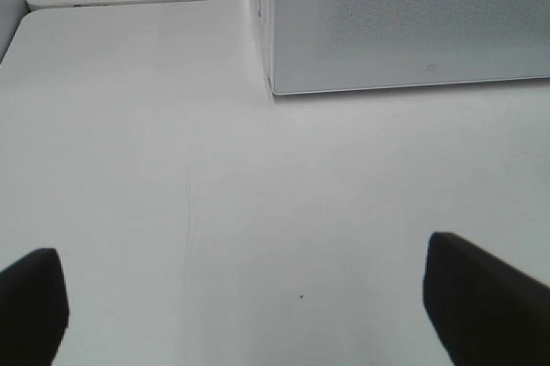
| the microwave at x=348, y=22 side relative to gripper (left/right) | right |
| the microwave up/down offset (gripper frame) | up: 37 millimeters |
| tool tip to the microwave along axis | 375 millimeters |
